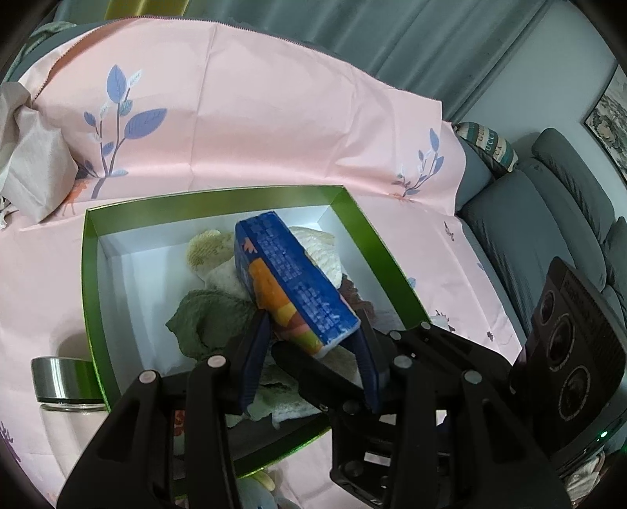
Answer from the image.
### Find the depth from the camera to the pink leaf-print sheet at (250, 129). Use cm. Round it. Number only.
29

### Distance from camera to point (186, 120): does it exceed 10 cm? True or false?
true

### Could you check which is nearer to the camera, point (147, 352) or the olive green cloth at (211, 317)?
olive green cloth at (211, 317)

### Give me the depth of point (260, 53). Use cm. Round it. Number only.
24

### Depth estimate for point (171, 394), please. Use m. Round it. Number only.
0.06

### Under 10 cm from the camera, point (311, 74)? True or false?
false

